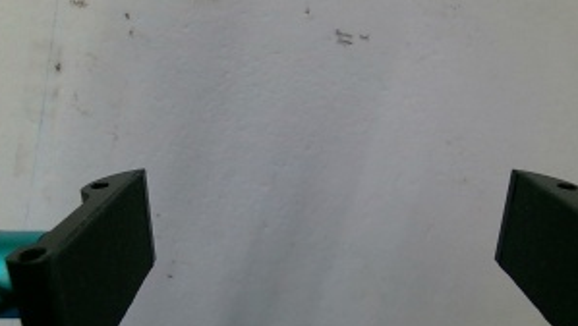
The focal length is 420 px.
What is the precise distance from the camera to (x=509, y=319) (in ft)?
0.683

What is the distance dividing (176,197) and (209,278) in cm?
4.4

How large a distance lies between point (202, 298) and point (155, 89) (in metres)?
0.105

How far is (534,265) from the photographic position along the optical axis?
92mm

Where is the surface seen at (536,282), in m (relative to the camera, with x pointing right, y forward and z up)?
(0.055, 0.091, -0.027)

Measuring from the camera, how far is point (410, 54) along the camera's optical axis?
0.201 meters

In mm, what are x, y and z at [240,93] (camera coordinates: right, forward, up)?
(-23, 202, 33)

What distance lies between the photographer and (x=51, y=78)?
0.202 metres

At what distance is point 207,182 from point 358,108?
0.081m

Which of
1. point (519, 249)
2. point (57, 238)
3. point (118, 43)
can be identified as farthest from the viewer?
point (118, 43)

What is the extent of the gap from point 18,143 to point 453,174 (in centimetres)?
21.3

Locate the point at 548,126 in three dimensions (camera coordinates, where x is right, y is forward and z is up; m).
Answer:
(0.125, 0.203, 0.018)

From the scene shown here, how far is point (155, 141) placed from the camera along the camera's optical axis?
0.204 metres

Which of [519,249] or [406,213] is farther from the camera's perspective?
[406,213]

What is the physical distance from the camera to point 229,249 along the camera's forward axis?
207 mm

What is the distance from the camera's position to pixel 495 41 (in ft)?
0.657

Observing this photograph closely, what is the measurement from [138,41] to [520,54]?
182mm

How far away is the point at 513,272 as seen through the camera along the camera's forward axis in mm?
102

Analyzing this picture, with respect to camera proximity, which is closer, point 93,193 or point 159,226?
point 93,193

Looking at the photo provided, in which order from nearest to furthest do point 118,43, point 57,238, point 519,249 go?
1. point 57,238
2. point 519,249
3. point 118,43

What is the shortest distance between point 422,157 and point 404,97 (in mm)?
30

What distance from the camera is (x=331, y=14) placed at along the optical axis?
0.655 ft
